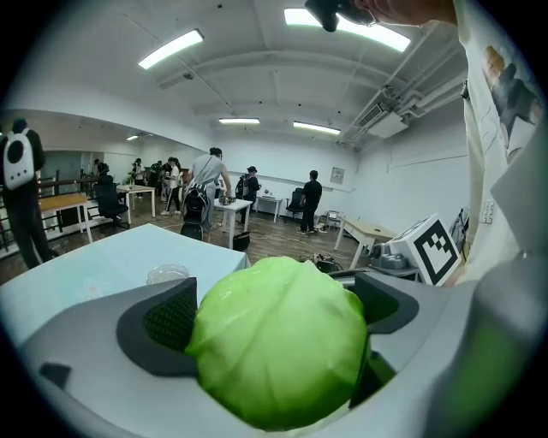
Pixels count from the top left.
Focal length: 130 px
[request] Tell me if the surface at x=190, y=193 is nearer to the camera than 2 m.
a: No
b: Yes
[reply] b: Yes
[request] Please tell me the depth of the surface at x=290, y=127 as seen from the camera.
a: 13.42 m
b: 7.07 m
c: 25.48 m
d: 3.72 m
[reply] d: 3.72 m
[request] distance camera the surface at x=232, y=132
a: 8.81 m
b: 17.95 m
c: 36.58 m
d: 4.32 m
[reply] d: 4.32 m
